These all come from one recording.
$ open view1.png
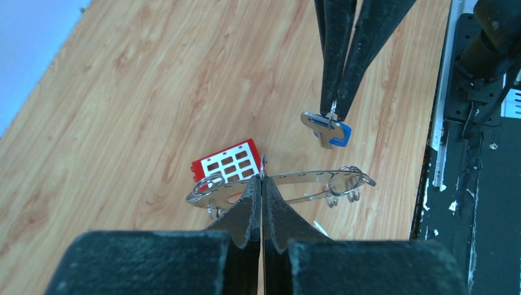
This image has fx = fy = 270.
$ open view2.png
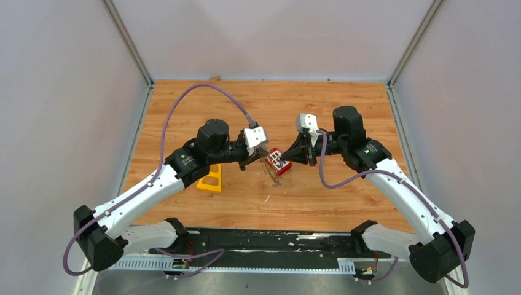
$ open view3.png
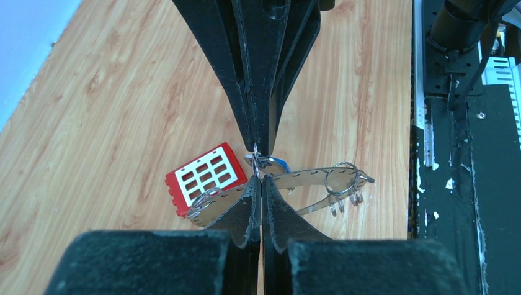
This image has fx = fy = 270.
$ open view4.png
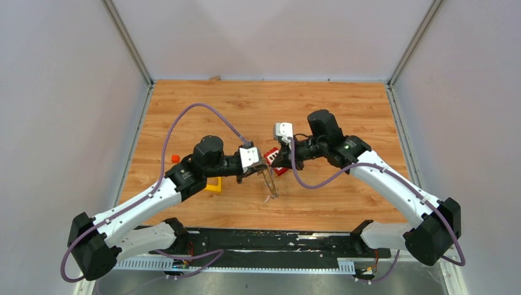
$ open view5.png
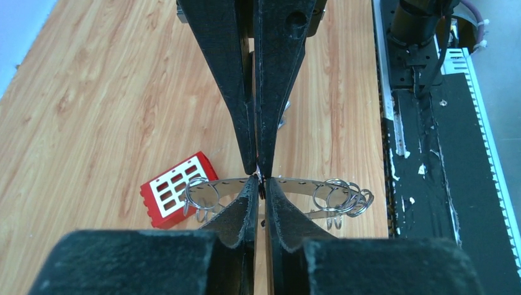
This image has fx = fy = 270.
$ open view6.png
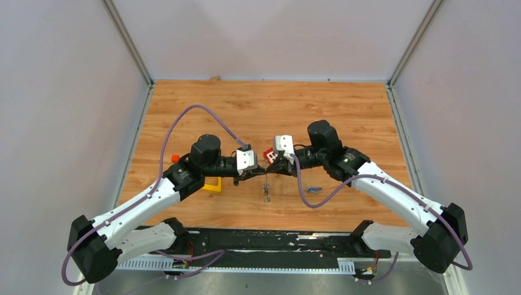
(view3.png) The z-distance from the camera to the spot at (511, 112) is 13.4 inches.
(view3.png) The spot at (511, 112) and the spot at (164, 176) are 19.1 inches apart.
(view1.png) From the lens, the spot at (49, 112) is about 19.8 inches away.
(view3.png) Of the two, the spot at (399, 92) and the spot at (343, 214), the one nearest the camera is the spot at (343, 214).
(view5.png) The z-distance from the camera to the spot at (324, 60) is 17.3 inches.
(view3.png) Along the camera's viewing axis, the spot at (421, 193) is 12.9 inches out.
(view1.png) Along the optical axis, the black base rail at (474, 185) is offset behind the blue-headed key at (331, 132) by 8.8 inches.
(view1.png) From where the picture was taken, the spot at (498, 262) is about 12.7 inches away.
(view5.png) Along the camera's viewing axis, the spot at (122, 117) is 18.2 inches out.
